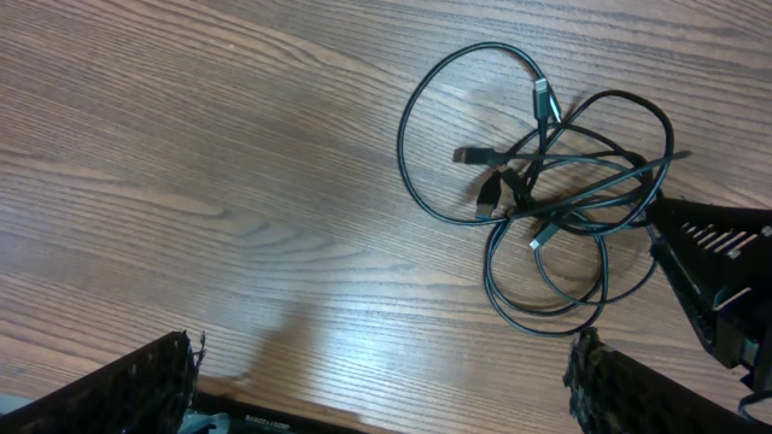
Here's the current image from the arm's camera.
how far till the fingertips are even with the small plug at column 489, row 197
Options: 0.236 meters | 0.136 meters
0.236 meters
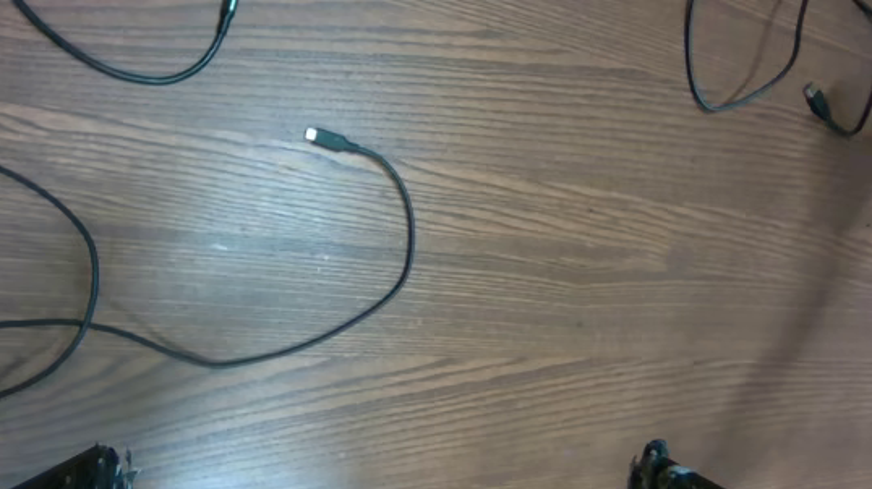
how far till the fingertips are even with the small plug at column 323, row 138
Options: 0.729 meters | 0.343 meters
0.343 meters
